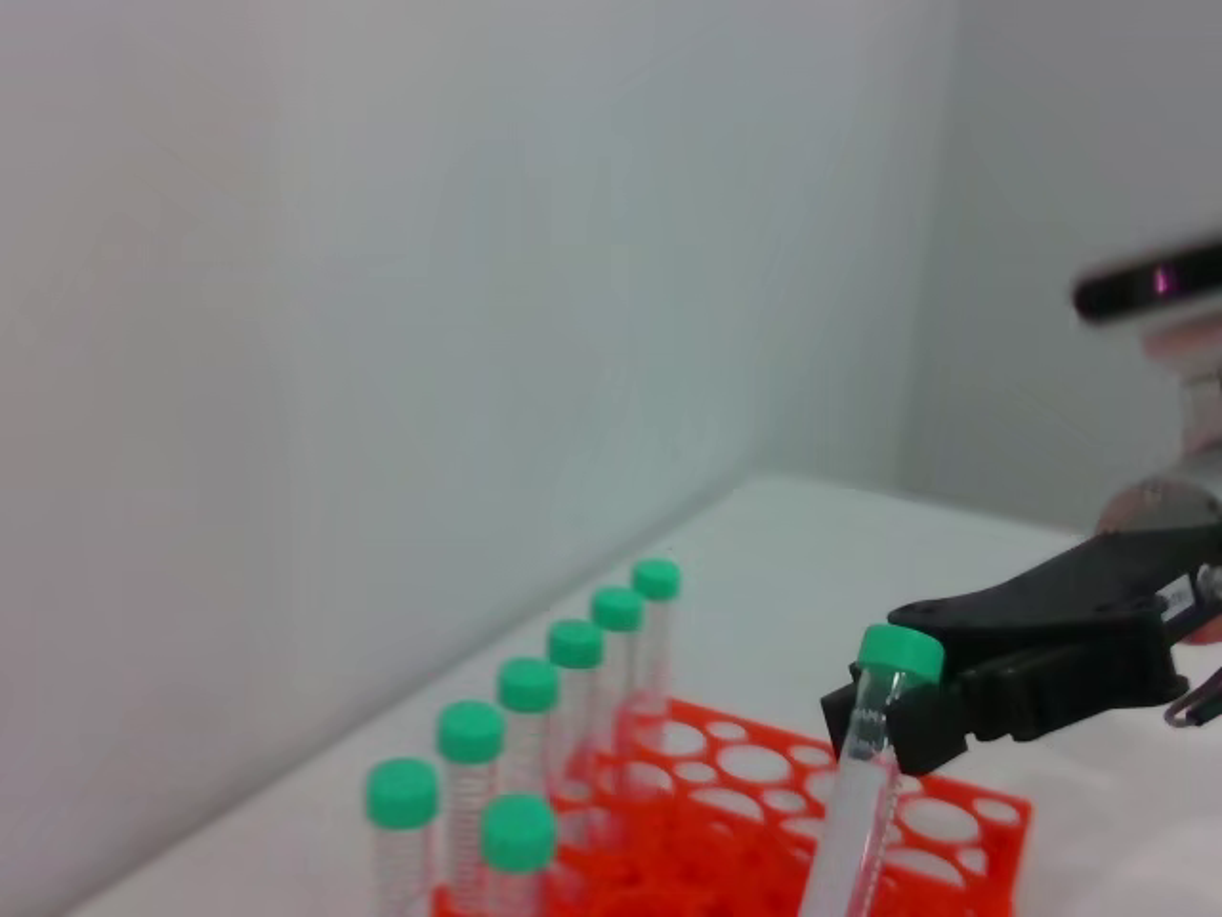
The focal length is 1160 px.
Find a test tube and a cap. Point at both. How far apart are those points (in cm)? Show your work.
Test tube: pixel (401, 788), depth ≈ 33.2 cm
Cap: pixel (520, 822), depth ≈ 31.6 cm
Difference across the image ≈ 3.5 cm
Depth difference = 33.2 - 31.6 = 1.6 cm
Distance = √(difference across the image² + depth difference²) = √(3.5² + 1.6²) = 3.8 cm
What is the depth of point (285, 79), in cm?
43.9
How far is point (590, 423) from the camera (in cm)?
69.1
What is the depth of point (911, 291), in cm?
111.1
